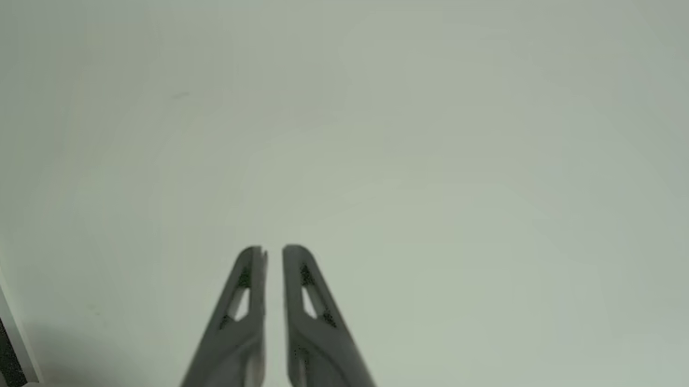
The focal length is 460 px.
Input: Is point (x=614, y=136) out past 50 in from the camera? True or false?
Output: false
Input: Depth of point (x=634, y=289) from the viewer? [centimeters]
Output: 74.4
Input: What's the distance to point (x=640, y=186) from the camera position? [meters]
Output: 0.661
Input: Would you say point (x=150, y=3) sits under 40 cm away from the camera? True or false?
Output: false
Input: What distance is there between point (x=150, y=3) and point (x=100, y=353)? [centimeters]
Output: 59.1
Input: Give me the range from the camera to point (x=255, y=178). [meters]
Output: 0.605
